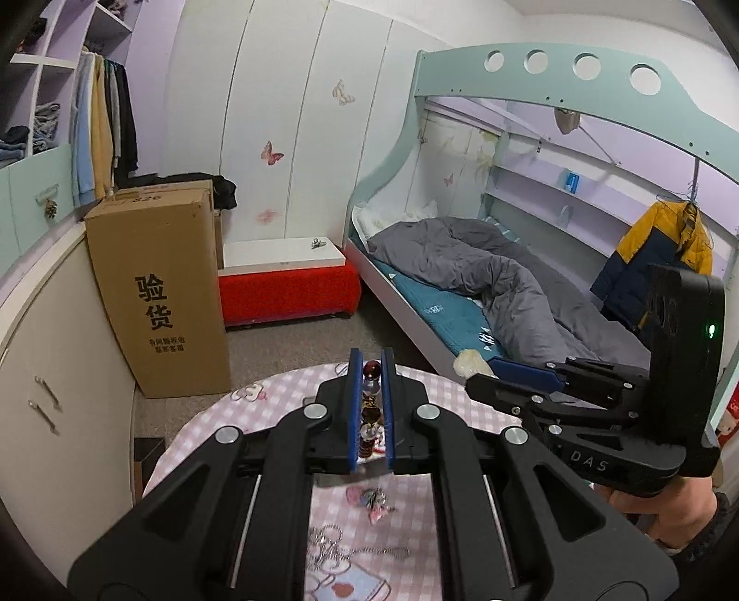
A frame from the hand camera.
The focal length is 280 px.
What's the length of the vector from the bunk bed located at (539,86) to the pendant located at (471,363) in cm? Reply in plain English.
Going straight from the bunk bed located at (539,86) to the pendant located at (471,363) covers 113.0 cm.

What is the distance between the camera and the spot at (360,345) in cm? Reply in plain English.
From the lens, the spot at (360,345) is about 152.6 cm away.

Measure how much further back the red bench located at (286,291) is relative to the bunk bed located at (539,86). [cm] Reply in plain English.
How much farther the red bench located at (286,291) is than the bunk bed located at (539,86) from the camera: 63.7 cm.

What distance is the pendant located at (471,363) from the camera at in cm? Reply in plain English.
Along the camera's viewing axis, the pendant located at (471,363) is 17.6 cm out.

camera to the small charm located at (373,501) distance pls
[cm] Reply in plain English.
The picture puts the small charm located at (373,501) at a depth of 25.6 cm.

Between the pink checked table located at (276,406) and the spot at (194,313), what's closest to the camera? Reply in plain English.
Of the pink checked table located at (276,406) and the spot at (194,313), the lower depth value goes to the pink checked table located at (276,406).

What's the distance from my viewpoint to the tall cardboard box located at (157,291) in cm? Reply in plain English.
The distance from the camera to the tall cardboard box located at (157,291) comes out to 73.9 cm.

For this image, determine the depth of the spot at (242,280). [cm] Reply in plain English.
Looking through the camera, the spot at (242,280) is about 123.1 cm away.

